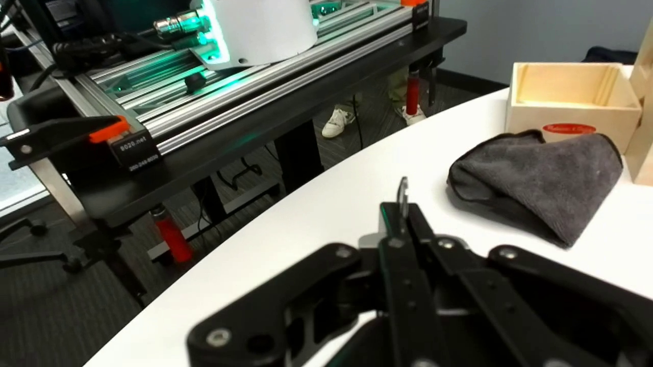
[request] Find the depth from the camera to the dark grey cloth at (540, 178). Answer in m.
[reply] About 0.370 m
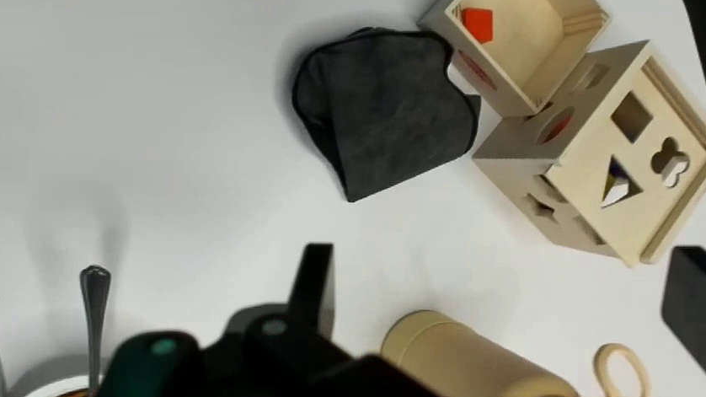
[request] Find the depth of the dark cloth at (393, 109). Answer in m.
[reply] About 0.534 m
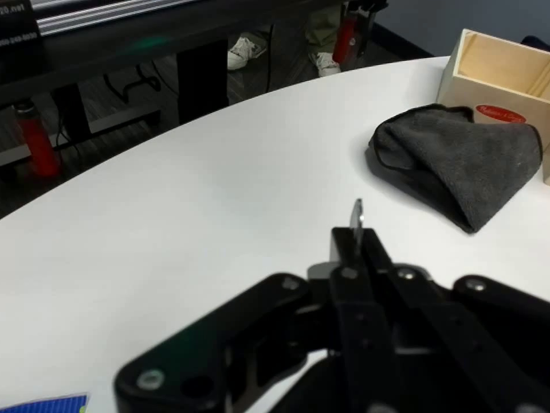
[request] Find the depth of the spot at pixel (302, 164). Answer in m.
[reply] About 0.429 m
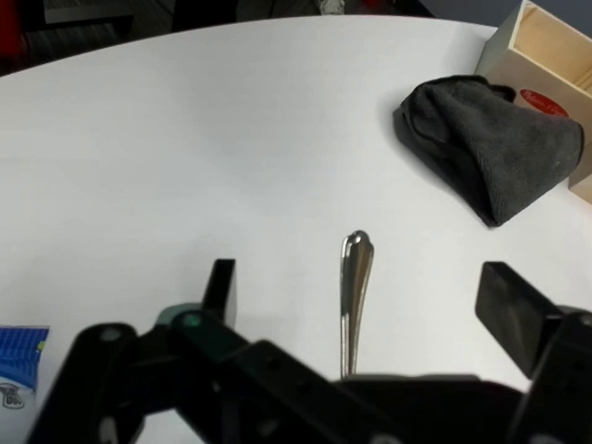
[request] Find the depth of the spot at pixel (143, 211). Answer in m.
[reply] About 0.283 m
